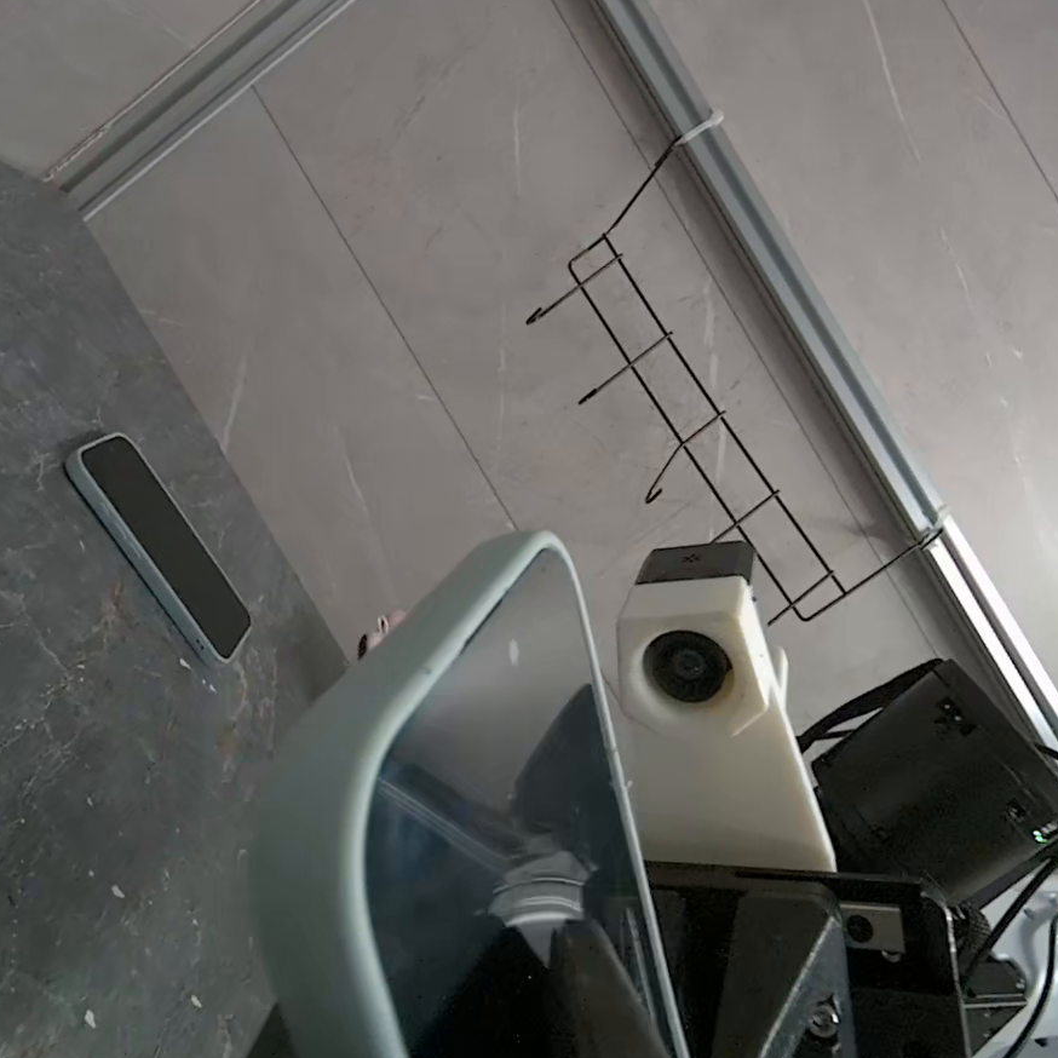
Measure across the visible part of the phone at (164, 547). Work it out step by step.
Physical size ≈ 15.1 cm
Opposite edges: (88, 441), (236, 649)
Apparent size = √((236 − 88)² + (649 − 441)²) = 255 px
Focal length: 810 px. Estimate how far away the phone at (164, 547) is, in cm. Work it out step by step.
Distance from the camera = focal length × physical size / apparent size = 810 × 15.1 / 255 = 48.0 cm
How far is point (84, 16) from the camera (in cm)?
59.2
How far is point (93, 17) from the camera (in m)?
0.598
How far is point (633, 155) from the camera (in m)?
0.694
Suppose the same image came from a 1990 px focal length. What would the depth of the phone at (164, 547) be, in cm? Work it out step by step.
Distance from the camera = focal length × physical size / apparent size = 1990 × 15.1 / 255 = 117.8 cm
